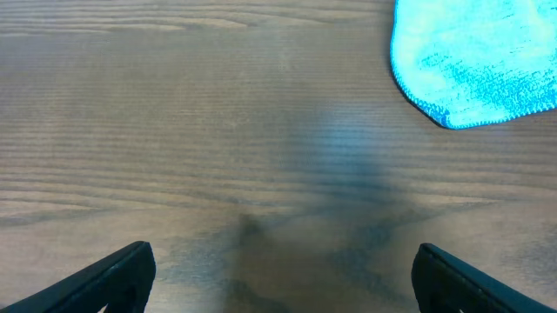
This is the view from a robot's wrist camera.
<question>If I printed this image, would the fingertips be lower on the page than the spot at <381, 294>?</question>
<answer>No</answer>
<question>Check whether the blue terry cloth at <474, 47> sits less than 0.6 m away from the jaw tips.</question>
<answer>Yes</answer>
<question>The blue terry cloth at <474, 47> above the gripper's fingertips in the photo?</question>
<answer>Yes</answer>
